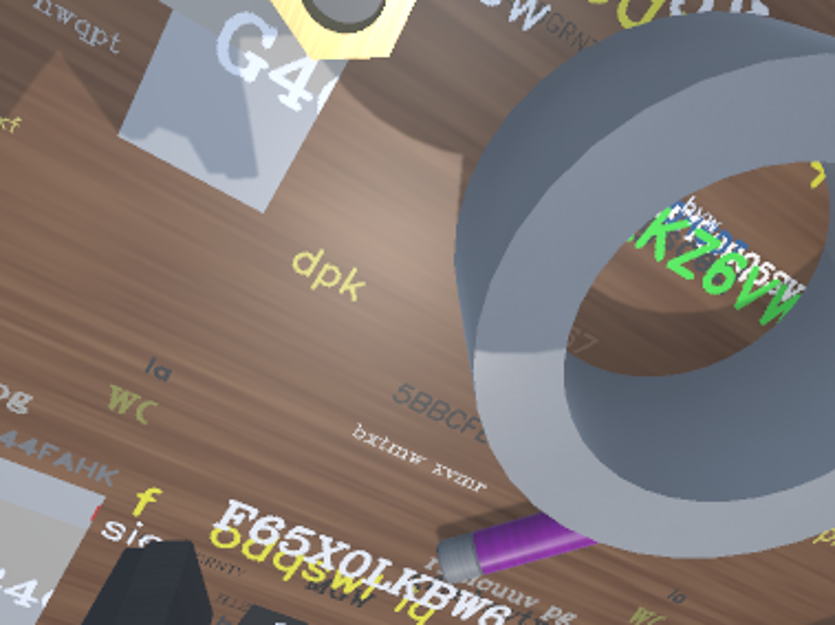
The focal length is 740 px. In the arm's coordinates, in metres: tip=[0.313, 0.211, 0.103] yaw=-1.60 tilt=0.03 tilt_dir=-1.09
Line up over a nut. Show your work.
Nut: pixel (309, 18)
Where the gripper would land: (507, 401)
Error right in the picture: about -0.034 m
Error up in the picture: about 0.066 m
Picture right, in the arm's axes = (cos(yaw), sin(yaw)) = (cos(-1.60), sin(-1.60)) = (-0.029, -1.000)
Picture up, in the arm's axes = (-sin(yaw), cos(yaw)) = (1.000, -0.029)
Move = error right * picture right + error up * picture up = -0.034 * (-0.029, -1.000) + 0.066 * (1.000, -0.029) = (0.067, 0.032) m
Target = tip + move = (0.313, 0.211) + (0.067, 0.032) = (0.380, 0.243) m
Distance to move = sqrt(0.067^2 + 0.032^2) = 0.074 m
Lined up already (within 0.02 m)? 0.074 >= 0.02, so no
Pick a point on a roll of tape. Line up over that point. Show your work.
Roll of tape: pixel (809, 381)
Where the gripper would land: (507, 401)
Error right in the picture: about 0.077 m
Error up in the picture: about -0.018 m (as if seen from straight overhead; perspective puts the point's pixel above the landing spot)
Picture right, in the arm's axes = (cos(yaw), sin(yaw)) = (cos(-1.60), sin(-1.60)) = (-0.029, -1.000)
Picture up, in the arm's axes = (-sin(yaw), cos(yaw)) = (1.000, -0.029)
Move = error right * picture right + error up * picture up = 0.077 * (-0.029, -1.000) + (-0.018) * (1.000, -0.029) = (-0.020, -0.076) m
Target = tip + move = (0.313, 0.211) + (-0.020, -0.076) = (0.293, 0.135) m
Distance to move = sqrt((-0.020)^2 + (-0.076)^2) = 0.079 m
Lined up already (within 0.02 m)? 0.079 >= 0.02, so no
